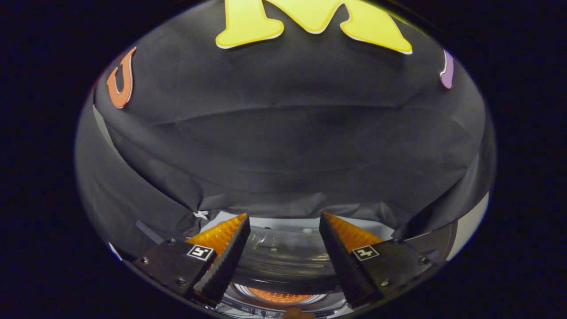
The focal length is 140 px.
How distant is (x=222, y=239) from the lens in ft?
0.31

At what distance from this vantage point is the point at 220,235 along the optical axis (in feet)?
0.32
